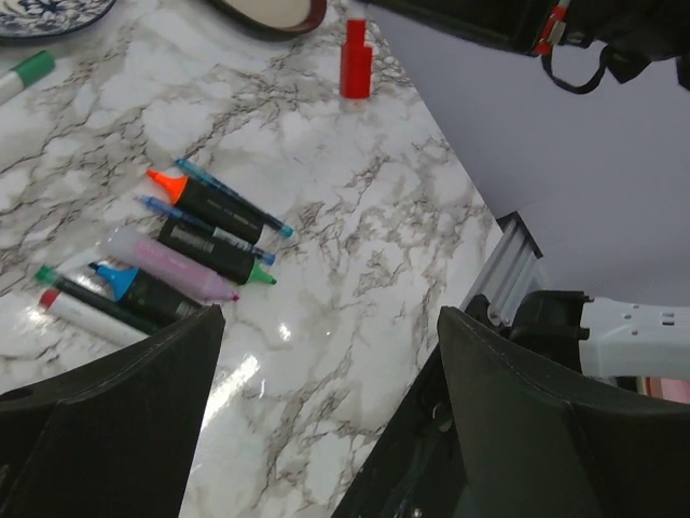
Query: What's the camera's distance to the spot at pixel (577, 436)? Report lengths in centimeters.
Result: Its depth is about 6.2 cm.
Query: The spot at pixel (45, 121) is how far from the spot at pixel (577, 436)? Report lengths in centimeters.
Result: Approximately 35.3 cm.
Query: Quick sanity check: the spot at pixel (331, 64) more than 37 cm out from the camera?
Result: yes
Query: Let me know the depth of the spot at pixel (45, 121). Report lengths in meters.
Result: About 0.288 m.
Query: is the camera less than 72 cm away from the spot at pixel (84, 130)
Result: yes
